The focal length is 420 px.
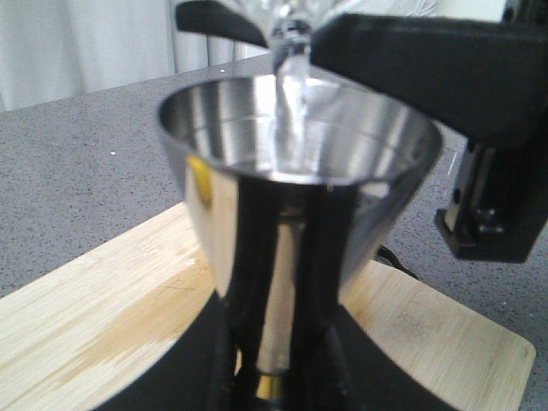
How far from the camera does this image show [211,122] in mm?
105

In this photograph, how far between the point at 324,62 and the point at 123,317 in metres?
0.236

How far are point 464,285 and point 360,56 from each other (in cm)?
31.0

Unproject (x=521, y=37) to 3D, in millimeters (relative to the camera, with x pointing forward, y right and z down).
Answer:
(74, 43, -26)

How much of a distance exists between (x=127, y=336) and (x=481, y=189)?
0.225 metres

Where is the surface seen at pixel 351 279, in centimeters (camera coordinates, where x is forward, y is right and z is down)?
(8.1, 1.5, 1.7)

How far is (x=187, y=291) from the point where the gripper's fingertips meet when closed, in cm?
18.6

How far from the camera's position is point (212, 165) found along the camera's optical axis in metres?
0.061

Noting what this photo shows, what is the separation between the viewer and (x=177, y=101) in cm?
9.6

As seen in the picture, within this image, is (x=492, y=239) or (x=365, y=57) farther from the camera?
(x=492, y=239)

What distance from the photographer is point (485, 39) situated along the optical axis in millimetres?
76

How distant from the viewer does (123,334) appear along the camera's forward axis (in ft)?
0.847

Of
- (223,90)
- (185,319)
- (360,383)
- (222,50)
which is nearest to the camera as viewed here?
(360,383)

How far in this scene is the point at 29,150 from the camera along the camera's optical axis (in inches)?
17.73

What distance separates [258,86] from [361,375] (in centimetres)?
6.9

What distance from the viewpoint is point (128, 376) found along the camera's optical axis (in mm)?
237

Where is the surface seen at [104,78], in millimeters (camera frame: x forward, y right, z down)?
(610, -245, -158)

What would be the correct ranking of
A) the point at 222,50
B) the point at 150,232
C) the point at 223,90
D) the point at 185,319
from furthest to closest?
the point at 222,50, the point at 150,232, the point at 185,319, the point at 223,90

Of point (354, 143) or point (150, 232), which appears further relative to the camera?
point (150, 232)

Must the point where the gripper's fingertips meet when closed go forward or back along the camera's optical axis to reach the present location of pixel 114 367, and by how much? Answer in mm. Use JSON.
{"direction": "forward", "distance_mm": 124}

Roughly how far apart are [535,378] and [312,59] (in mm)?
288

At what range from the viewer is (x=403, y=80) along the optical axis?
0.083 metres

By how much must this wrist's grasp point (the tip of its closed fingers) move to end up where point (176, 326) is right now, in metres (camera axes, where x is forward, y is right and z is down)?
(0.149, -0.061, 0.054)

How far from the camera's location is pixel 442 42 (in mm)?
78

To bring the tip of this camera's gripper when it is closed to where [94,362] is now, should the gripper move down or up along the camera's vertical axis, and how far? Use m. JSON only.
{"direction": "down", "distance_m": 0.066}

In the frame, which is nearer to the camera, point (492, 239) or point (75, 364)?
point (492, 239)
